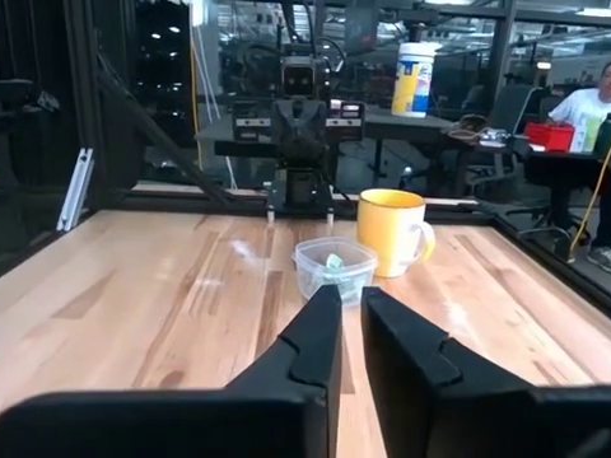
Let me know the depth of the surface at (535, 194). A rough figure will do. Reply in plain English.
The distance from the camera to the surface at (535, 194) is 3.09 metres.
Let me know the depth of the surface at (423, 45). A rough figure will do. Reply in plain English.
The distance from the camera to the surface at (423, 45) is 1.27 metres.
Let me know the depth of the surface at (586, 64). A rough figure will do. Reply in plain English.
The distance from the camera to the surface at (586, 64) is 3.39 metres.
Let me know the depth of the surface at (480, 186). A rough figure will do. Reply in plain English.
The distance from the camera to the surface at (480, 186) is 3.17 metres.
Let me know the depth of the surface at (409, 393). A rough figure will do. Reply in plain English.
The distance from the camera to the surface at (409, 393) is 0.07 metres.
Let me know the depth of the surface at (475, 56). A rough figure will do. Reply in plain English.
The distance from the camera to the surface at (475, 56) is 3.51 metres.
